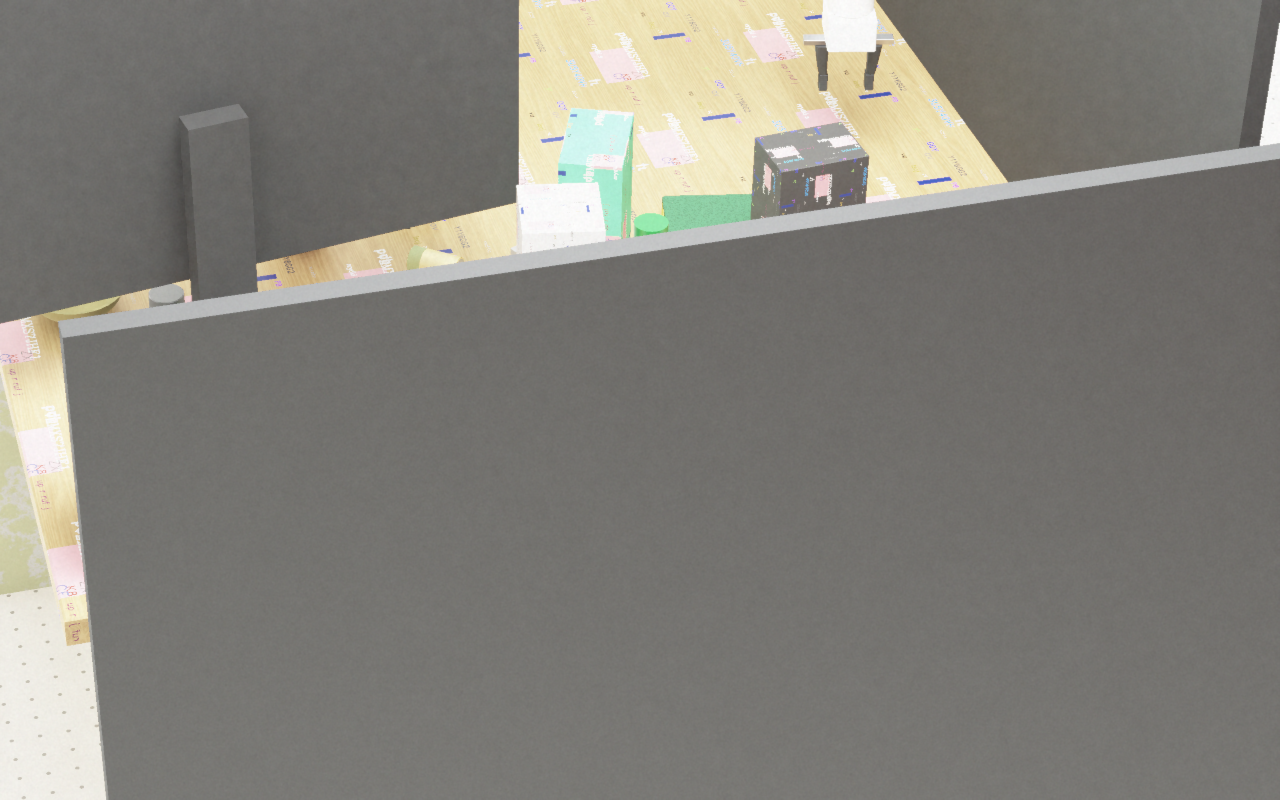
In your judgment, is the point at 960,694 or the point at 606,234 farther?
the point at 606,234

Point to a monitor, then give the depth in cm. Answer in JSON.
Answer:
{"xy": [239, 135], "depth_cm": 280.7}

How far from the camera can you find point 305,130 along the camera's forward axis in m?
2.867

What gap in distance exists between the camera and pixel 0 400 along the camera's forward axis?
12.228 ft

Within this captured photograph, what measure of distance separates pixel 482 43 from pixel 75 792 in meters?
1.156

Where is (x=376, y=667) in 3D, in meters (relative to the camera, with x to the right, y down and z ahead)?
(-0.193, 0.196, 2.359)

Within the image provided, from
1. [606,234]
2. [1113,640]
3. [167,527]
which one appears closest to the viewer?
[167,527]

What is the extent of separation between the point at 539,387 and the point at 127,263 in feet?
2.395

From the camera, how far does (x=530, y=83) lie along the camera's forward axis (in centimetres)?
340.6

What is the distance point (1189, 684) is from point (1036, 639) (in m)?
0.165

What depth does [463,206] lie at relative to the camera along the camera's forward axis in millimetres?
2992

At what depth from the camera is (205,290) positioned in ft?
9.456

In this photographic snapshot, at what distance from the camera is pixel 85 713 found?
372.1cm

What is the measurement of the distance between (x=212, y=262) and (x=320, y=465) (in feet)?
2.212

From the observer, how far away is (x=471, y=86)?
292.0 cm

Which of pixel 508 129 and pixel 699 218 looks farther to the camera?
pixel 699 218

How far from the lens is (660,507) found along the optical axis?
235.0 centimetres

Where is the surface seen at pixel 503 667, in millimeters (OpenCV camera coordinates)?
(-102, 199, 2395)
